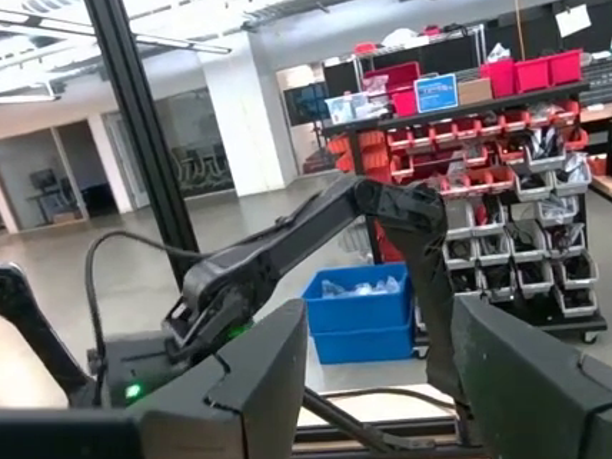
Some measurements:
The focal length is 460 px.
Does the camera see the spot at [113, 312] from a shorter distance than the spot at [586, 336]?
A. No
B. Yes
A
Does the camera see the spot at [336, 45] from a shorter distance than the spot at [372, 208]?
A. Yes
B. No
B
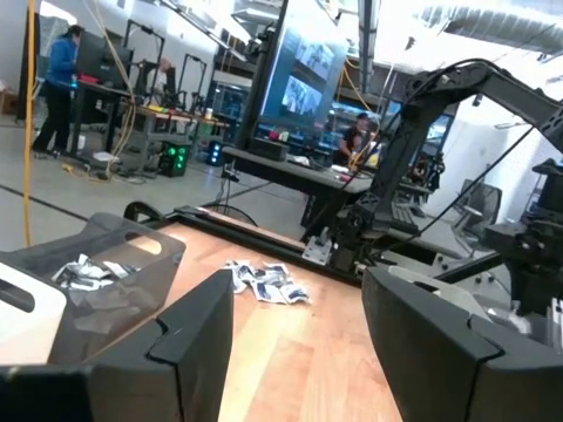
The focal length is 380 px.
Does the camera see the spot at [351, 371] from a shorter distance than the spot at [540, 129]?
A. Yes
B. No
A
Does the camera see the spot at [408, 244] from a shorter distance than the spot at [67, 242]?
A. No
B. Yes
A
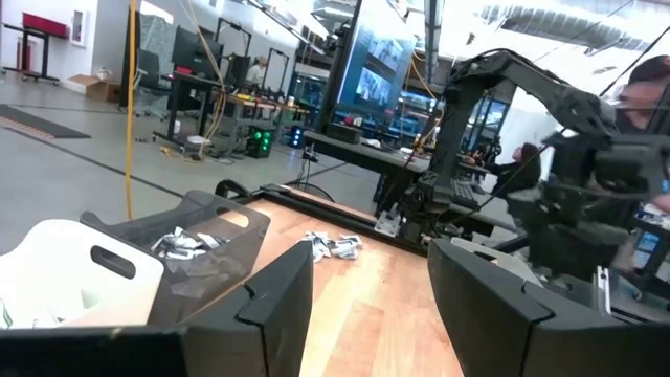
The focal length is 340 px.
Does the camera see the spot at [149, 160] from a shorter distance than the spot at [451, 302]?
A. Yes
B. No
B
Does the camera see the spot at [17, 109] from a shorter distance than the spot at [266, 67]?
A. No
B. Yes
B
